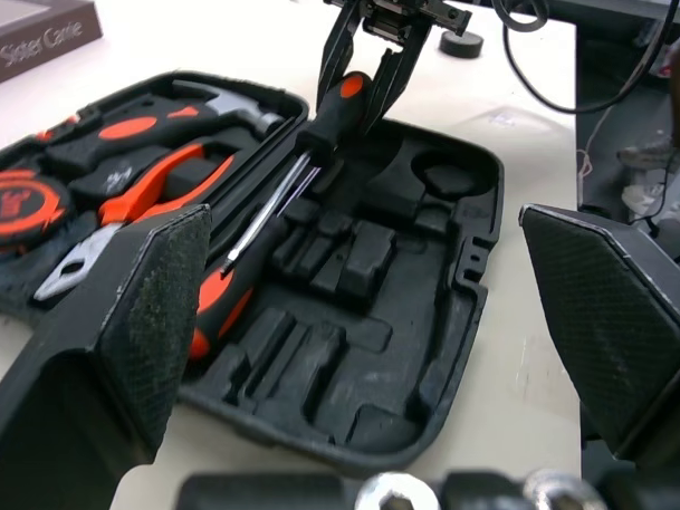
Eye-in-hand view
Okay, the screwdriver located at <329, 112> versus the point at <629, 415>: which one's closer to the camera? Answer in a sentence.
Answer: Out of the screwdriver located at <329, 112> and the point at <629, 415>, closest to the camera is the point at <629, 415>.
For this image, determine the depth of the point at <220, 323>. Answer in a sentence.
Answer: Relative to the camera, the point at <220, 323> sits at a depth of 19.7 centimeters.
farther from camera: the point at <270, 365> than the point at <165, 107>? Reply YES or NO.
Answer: NO
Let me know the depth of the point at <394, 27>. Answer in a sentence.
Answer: In this image, the depth of the point at <394, 27> is roughly 26.5 centimeters.
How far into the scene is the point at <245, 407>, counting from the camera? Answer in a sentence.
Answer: The point at <245, 407> appears at a camera distance of 18.0 centimeters.
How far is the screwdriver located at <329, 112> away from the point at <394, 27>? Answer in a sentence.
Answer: The real-world distance between the screwdriver located at <329, 112> and the point at <394, 27> is approximately 6.5 centimeters.
